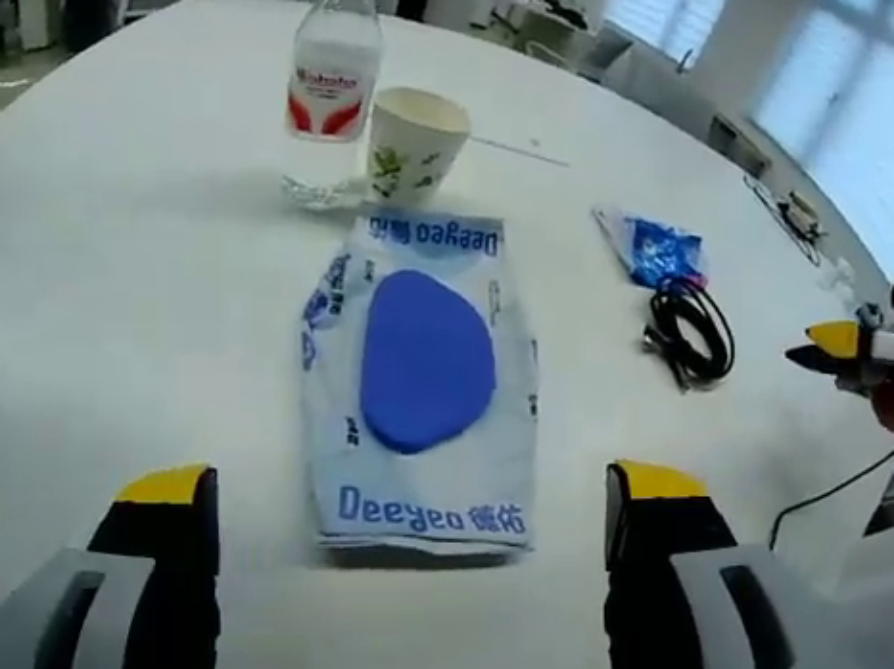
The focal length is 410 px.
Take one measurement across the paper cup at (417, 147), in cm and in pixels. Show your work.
Real size ~ 5.9 cm
Edges: (371, 143), (457, 151)
Size in pixels = sqrt((457 - 371)**2 + (151 - 143)**2) = 86 px
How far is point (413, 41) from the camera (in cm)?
67.4
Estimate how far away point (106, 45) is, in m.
0.430
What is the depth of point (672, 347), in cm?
27.7
